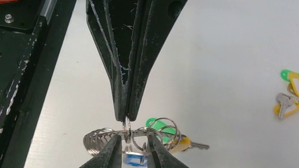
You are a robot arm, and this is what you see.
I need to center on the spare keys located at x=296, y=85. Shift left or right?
right

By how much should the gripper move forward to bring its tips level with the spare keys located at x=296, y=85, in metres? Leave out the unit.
0.204

